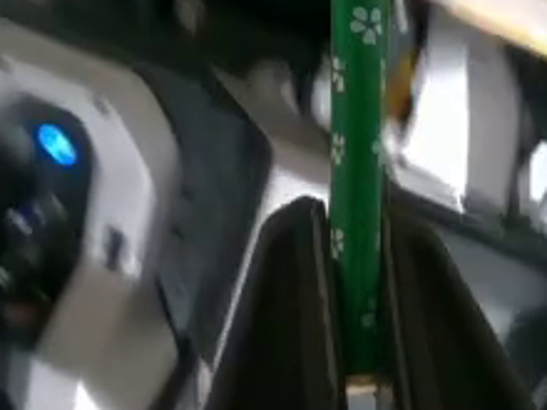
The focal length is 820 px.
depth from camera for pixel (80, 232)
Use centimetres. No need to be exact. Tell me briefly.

From the viewpoint of this photo, pixel (80, 232) is 46cm away.

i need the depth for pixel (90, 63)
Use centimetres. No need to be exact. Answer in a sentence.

From the look of it, pixel (90, 63) is 43cm from the camera.

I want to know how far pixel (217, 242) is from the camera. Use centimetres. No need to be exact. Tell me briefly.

The range from the camera to pixel (217, 242) is 46cm.

